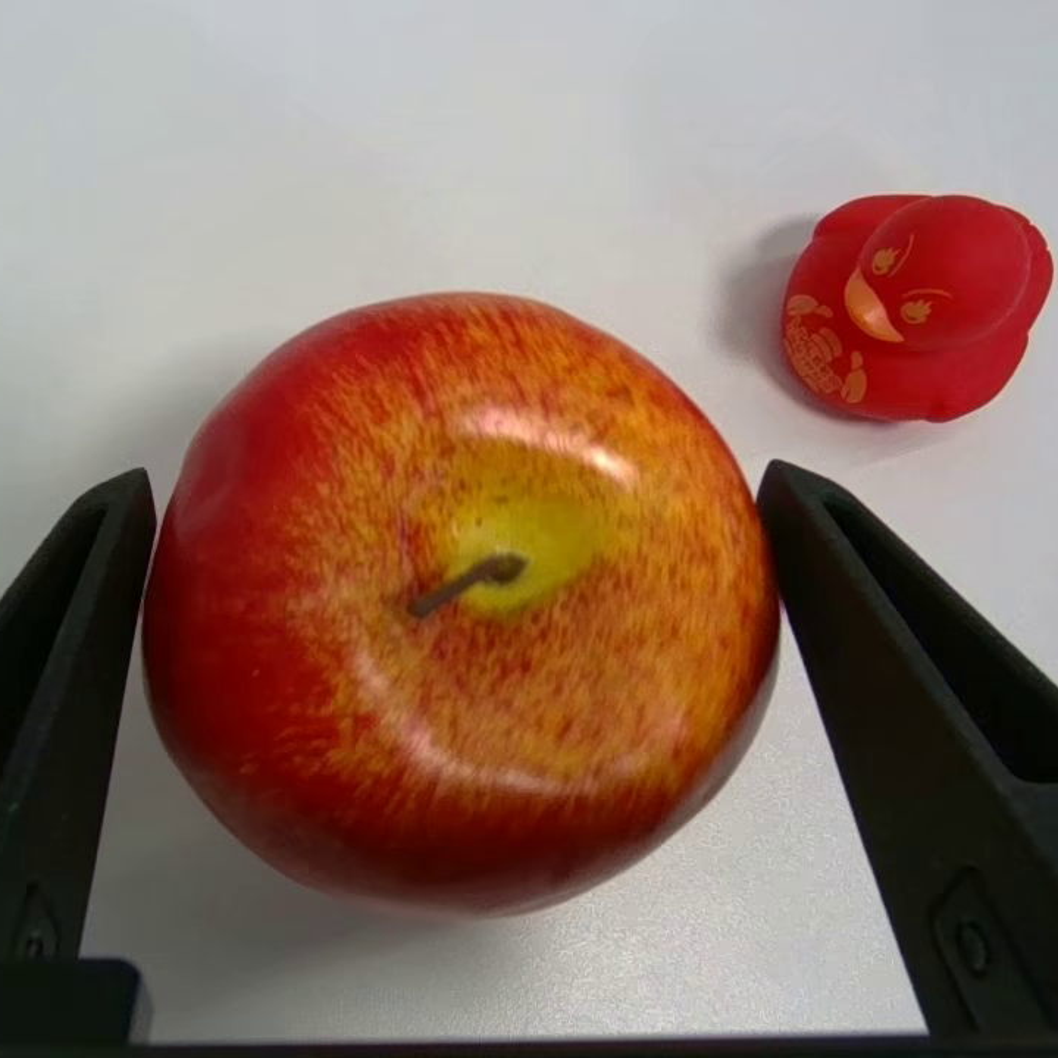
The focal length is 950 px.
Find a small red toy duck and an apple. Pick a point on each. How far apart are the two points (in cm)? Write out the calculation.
Small red toy duck: at (917, 288), depth ≈ 16.5 cm
Apple: at (460, 597), depth ≈ 9.0 cm
Offset across the image ≈ 9.9 cm
Depth offset = 16.5 - 9.0 = 7.5 cm
Straight-line distance = √(offset across the image² + depth offset²) = √(9.9² + 7.5²) = 12.4 cm
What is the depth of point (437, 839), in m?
0.09
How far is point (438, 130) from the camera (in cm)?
20.2
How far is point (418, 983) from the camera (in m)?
0.15
